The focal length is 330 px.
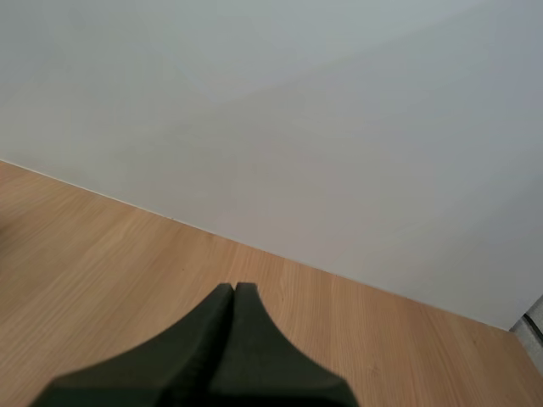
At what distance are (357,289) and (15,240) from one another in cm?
49.9

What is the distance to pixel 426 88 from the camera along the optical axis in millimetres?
408

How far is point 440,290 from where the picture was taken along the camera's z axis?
546 millimetres

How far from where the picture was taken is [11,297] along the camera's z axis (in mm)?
358

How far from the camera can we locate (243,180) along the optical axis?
506 millimetres

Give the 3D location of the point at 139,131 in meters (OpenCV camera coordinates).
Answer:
(-0.202, -0.115, 0.494)

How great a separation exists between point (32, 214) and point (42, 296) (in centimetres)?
16.5

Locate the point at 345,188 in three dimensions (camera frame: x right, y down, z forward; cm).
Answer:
(10.7, -2.7, 48.7)

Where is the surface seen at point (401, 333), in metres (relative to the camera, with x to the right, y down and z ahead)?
(0.190, 0.189, 0.485)

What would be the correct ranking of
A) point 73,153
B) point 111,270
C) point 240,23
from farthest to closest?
point 73,153 > point 111,270 > point 240,23

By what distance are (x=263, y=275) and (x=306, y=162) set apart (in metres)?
0.184

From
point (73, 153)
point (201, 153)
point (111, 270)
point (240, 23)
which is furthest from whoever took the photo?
point (73, 153)

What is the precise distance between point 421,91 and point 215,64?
0.266 metres

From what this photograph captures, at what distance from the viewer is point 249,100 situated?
44.7cm

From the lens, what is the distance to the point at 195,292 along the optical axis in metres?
0.440

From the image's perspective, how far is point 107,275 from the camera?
1.378ft

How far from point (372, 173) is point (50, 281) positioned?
438 millimetres

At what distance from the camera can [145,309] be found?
39.5 centimetres

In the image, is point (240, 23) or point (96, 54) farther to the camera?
point (96, 54)

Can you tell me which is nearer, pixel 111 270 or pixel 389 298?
pixel 111 270

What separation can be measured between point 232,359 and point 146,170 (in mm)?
510

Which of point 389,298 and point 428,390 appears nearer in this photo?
point 428,390

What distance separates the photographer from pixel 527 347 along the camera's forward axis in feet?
1.753
